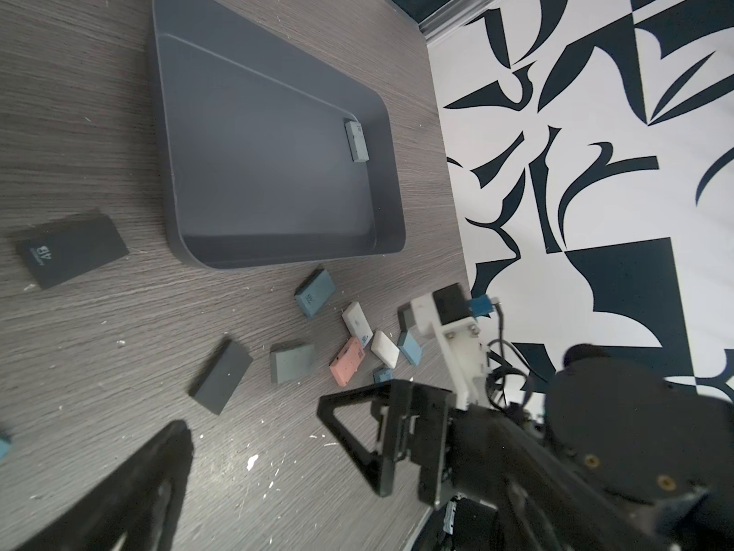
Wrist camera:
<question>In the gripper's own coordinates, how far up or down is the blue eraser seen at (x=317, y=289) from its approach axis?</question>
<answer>73 mm down</answer>
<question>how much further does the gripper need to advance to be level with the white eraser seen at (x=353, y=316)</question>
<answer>Approx. 225 mm</answer>
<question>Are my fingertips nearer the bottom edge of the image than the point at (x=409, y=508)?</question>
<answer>Nope</answer>
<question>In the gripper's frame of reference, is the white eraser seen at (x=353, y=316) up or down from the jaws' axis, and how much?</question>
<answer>118 mm down</answer>
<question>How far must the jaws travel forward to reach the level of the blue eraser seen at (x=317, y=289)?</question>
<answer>Approx. 204 mm</answer>
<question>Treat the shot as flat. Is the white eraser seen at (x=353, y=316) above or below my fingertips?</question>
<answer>Above</answer>
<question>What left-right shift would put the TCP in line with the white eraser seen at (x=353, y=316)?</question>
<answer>24 mm to the right</answer>
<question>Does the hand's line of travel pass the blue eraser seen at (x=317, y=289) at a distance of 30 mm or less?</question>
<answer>Nope</answer>
